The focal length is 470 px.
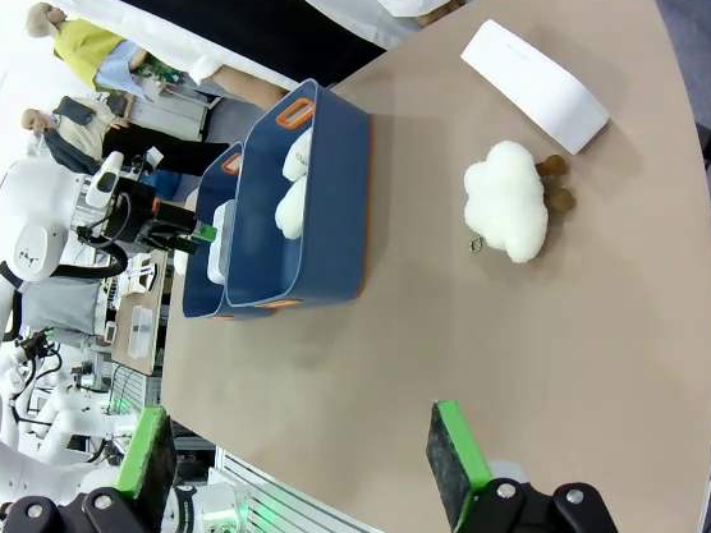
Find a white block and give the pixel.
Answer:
(531,82)

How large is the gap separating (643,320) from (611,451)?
0.102m

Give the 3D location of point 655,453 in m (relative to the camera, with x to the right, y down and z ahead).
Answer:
(0.219, 0.130, 0.269)

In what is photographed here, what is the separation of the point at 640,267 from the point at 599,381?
0.306ft

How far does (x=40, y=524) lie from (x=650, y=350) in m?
0.359

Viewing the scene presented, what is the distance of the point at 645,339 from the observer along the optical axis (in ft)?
0.976

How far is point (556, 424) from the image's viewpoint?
0.345 meters

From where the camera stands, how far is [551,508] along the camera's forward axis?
0.088 metres

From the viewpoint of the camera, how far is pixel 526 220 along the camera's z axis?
370 mm

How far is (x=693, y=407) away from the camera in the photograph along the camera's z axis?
0.829 feet

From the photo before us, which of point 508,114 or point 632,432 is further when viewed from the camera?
point 508,114

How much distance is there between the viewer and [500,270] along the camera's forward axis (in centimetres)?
42.7

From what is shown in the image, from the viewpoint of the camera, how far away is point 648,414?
280 mm

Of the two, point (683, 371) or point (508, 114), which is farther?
point (508, 114)

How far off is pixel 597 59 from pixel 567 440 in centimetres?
33.5

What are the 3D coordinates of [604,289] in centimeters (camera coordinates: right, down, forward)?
(19.8, 1.6, 33.6)

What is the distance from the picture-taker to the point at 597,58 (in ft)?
1.188
